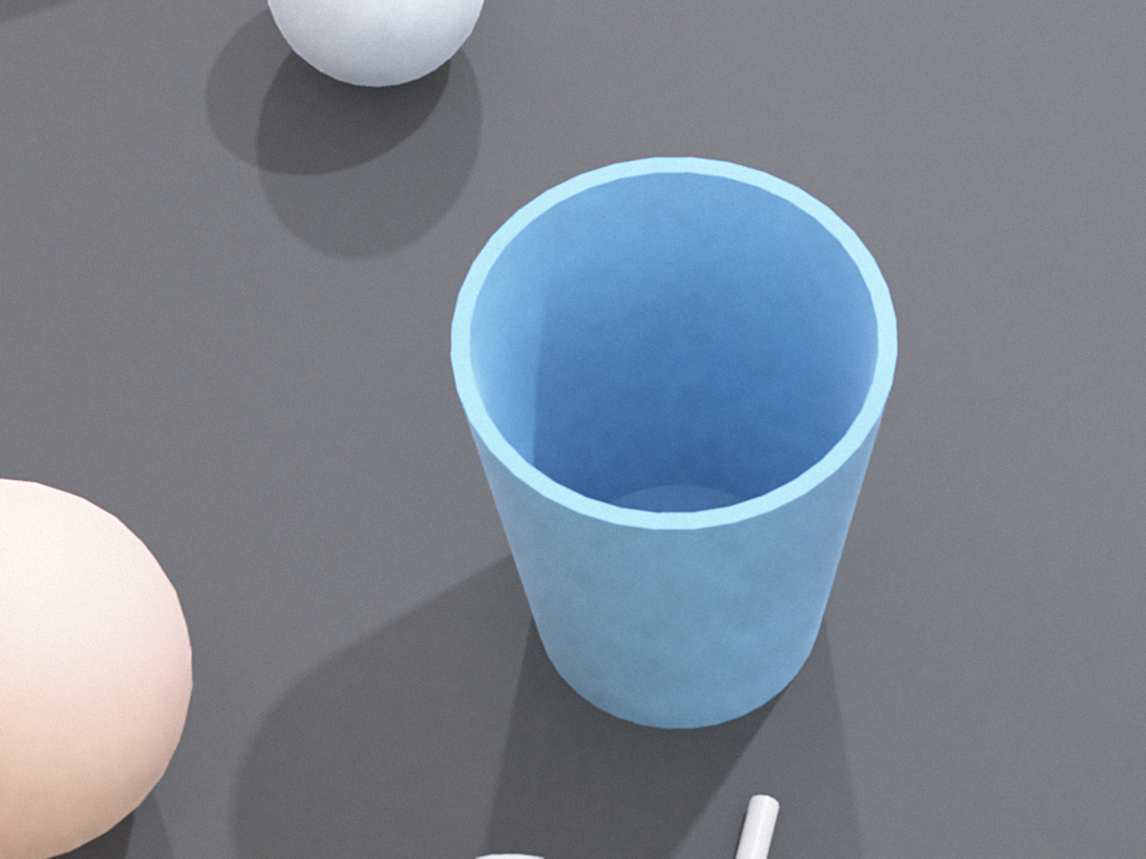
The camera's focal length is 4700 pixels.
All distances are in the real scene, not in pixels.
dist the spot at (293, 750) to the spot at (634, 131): 0.149m.
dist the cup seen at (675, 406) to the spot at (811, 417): 0.030m.
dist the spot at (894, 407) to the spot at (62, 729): 0.181m.
